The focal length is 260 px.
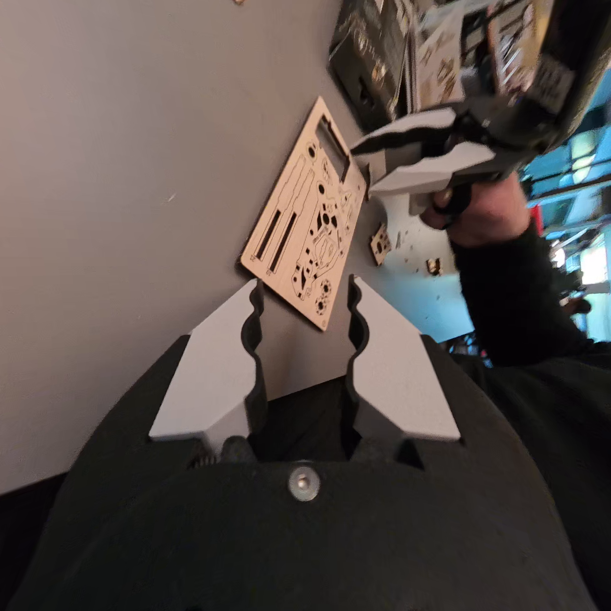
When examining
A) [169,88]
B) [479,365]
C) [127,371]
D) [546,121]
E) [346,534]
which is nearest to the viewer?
[346,534]

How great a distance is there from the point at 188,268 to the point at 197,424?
8.4 centimetres

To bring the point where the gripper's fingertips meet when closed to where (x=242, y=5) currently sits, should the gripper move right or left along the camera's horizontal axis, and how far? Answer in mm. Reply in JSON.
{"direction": "left", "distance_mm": 40}

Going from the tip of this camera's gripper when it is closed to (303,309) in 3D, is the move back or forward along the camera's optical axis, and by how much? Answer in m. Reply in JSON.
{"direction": "forward", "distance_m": 0.032}

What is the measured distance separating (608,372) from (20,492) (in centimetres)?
40.6

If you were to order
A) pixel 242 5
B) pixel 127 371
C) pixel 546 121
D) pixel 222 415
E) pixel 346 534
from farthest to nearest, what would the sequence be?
pixel 546 121, pixel 242 5, pixel 127 371, pixel 222 415, pixel 346 534

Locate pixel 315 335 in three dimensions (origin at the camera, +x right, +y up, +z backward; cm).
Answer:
(0.8, -2.3, -19.7)

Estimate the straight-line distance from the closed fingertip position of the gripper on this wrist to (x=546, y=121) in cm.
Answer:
25.4

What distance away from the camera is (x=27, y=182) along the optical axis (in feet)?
0.285

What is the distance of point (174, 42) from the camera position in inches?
5.05

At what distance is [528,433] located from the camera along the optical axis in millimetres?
198

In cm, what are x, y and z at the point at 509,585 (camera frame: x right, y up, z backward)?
(3.0, -4.1, -3.8)

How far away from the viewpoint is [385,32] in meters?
0.266

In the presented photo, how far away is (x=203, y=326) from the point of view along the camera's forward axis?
9.6 centimetres

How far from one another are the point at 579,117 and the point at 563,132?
0.039 ft

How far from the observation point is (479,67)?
81.51 inches

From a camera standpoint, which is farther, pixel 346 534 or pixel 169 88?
pixel 169 88

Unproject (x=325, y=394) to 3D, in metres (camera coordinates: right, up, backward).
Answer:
(0.016, -0.073, -0.210)

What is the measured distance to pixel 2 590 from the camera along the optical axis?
76 mm

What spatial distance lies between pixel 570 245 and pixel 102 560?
658.2 cm

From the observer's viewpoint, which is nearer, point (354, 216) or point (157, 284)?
point (157, 284)

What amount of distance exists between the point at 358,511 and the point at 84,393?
0.338 feet

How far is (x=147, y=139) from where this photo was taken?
0.116m

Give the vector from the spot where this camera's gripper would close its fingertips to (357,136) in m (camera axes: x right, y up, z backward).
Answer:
(0.054, 0.161, -0.116)

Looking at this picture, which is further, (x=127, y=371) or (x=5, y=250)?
(x=127, y=371)

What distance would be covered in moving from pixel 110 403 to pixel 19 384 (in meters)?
0.027

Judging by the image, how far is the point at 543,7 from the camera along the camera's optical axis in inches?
86.70
